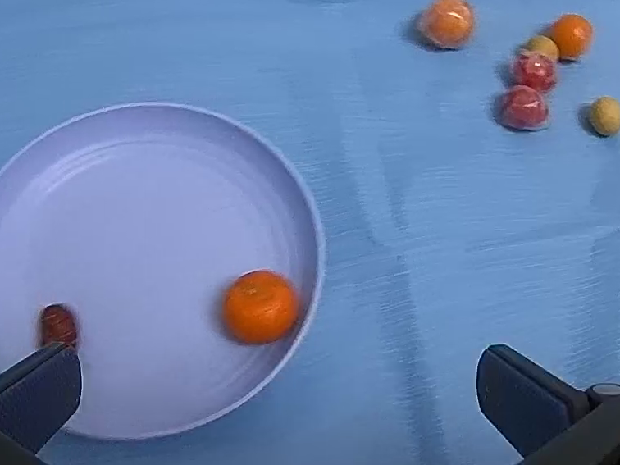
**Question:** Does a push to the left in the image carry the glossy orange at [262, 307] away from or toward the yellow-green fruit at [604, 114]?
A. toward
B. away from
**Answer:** B

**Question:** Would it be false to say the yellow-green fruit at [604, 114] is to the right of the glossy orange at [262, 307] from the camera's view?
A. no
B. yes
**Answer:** A

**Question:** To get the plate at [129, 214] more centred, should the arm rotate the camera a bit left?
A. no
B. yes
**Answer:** B

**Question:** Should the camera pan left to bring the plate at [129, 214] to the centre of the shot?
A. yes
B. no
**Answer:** A

